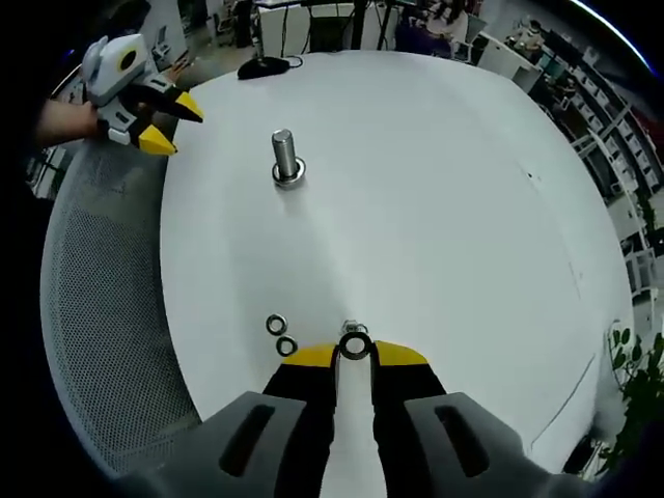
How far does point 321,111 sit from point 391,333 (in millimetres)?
309

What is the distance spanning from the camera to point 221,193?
223 mm

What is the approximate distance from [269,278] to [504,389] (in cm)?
29.6

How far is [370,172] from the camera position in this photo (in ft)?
0.81

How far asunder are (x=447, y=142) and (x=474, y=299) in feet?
0.76

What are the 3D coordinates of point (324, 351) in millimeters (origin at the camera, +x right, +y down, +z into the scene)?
(-10, 49, 94)

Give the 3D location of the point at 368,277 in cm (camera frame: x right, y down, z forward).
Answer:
(2.1, 2.8, 20.3)

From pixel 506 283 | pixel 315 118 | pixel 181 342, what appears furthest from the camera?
pixel 315 118

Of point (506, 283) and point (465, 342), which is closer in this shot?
point (465, 342)

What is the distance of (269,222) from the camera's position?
0.703ft

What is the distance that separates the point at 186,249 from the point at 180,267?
0.070 feet

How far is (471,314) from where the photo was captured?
0.20 metres

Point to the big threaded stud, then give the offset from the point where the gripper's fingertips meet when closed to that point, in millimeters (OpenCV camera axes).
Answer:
[282, 157], offset (-71, -141, 62)

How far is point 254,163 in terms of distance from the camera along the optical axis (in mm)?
241

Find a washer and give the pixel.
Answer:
(355, 346)

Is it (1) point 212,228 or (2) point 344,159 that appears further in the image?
(2) point 344,159

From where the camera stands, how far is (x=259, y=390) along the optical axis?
0.516 ft

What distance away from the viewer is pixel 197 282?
186 mm

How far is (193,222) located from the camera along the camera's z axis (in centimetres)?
20.8
